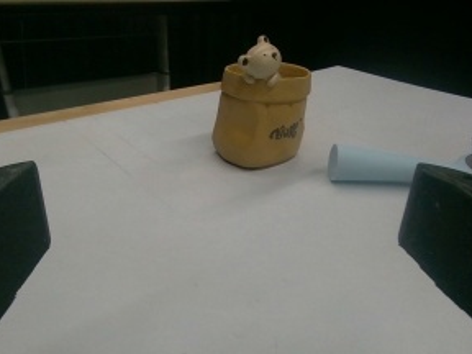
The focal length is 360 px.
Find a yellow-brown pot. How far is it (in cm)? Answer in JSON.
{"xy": [261, 115], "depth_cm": 28.8}
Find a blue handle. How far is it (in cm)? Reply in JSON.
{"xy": [372, 164], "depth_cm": 28.6}
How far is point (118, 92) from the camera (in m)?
1.780
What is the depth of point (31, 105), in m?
1.561
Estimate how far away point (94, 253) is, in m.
0.216
